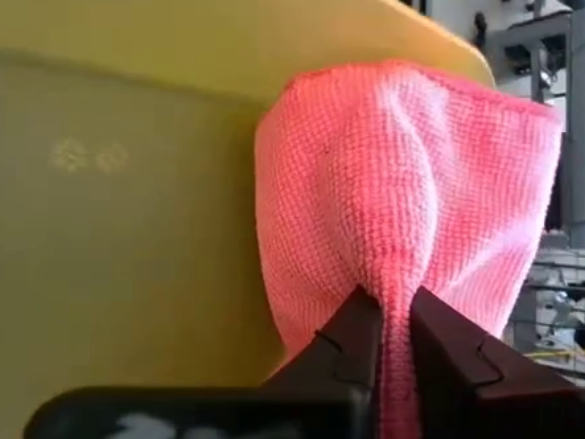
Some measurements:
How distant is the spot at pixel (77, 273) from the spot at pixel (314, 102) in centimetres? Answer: 7.6cm
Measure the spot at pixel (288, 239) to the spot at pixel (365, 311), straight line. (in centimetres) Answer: 3.7cm
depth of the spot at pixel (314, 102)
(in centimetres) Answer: 11.7cm
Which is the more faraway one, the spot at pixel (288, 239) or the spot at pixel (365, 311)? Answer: the spot at pixel (288, 239)
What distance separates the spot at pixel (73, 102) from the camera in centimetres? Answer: 11.6cm
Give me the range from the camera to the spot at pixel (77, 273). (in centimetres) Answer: 11.7cm
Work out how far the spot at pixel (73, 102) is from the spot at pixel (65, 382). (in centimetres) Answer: 7.1cm
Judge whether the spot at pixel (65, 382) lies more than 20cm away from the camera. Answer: no
